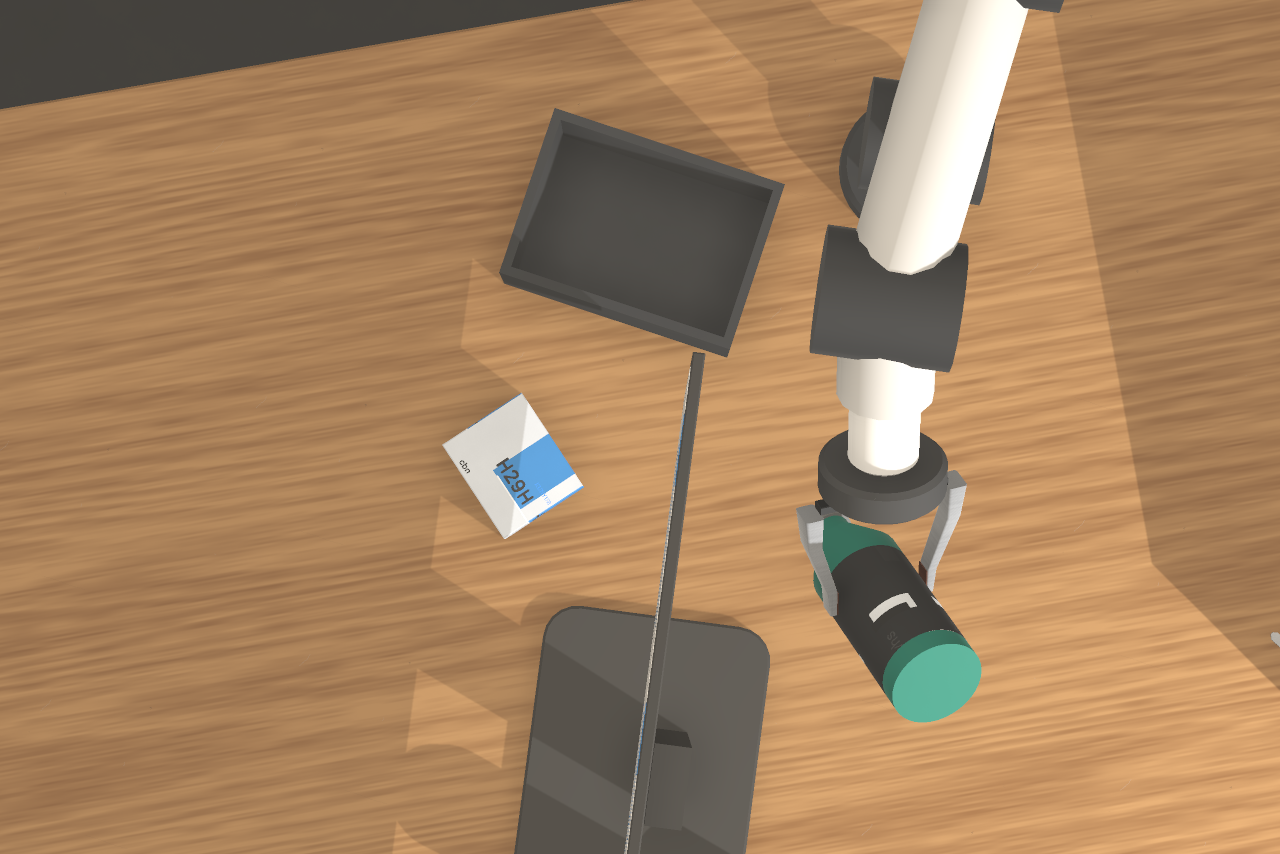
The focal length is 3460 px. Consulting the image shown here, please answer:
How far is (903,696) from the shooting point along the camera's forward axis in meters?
2.176

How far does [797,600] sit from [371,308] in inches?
15.21

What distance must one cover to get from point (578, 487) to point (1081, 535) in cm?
37.7

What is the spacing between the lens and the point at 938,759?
8.439ft

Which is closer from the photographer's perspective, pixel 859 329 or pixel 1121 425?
pixel 859 329

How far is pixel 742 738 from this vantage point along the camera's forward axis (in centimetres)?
256.3

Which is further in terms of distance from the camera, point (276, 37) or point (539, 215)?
point (276, 37)

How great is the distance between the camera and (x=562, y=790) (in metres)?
2.562

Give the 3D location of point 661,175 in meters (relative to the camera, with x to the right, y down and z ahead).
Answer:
(0.016, -0.188, 2.591)

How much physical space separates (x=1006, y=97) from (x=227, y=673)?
725 millimetres

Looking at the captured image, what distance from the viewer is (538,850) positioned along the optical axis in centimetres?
256.0

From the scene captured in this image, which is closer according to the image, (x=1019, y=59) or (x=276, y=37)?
(x=1019, y=59)

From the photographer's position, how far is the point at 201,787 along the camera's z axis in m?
2.572

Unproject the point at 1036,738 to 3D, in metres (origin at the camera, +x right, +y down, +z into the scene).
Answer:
(0.295, 0.232, 2.573)

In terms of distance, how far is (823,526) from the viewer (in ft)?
7.539

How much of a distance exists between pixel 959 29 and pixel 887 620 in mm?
393

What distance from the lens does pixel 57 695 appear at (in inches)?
101.41
